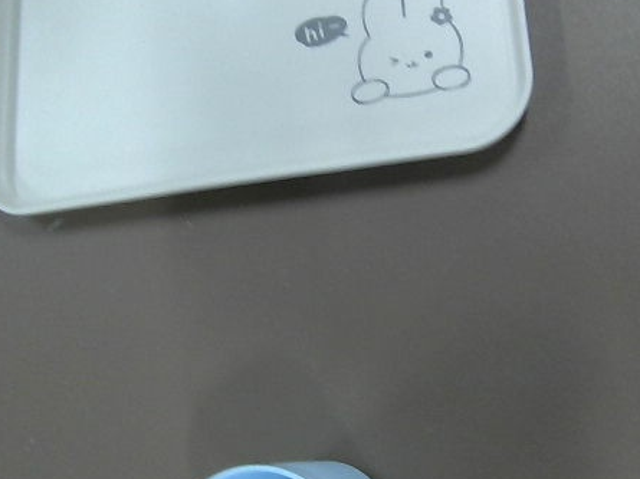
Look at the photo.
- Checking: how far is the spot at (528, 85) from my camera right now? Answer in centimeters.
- About 29.6 centimeters
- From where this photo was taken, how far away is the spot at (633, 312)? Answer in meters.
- About 0.278 meters
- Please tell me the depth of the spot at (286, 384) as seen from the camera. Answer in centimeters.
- About 32.4 centimeters
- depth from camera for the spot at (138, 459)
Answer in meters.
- About 0.343 meters
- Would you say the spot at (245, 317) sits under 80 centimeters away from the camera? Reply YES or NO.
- YES
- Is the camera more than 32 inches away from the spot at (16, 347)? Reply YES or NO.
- NO
